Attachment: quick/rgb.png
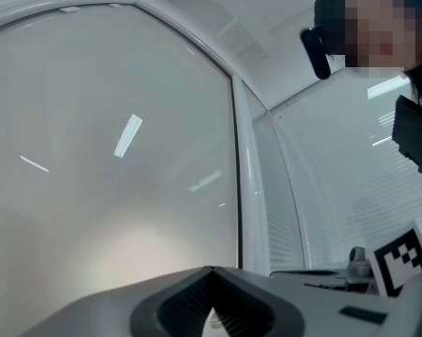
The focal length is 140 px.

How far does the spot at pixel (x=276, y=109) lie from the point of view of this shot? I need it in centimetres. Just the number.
119.5
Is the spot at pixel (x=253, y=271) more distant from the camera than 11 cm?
Yes.
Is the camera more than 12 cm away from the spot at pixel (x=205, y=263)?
Yes.
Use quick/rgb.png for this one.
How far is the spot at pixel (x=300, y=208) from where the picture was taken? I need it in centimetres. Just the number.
68.5
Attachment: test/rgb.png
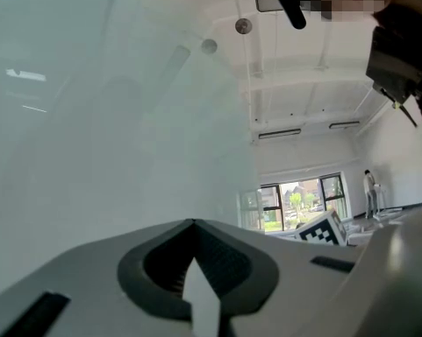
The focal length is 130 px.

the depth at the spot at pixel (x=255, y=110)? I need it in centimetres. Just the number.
317.7
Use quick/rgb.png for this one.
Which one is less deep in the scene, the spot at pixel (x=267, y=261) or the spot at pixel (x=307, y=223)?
spot at pixel (x=267, y=261)
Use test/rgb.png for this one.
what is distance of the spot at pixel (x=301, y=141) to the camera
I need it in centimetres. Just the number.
411.1
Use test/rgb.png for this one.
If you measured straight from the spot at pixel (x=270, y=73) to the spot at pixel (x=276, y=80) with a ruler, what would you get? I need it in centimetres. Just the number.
19.3
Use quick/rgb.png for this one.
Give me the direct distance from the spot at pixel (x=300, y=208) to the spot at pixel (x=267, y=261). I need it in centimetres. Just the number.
52.9
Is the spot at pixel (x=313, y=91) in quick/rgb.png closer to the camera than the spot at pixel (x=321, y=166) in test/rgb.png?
Yes.
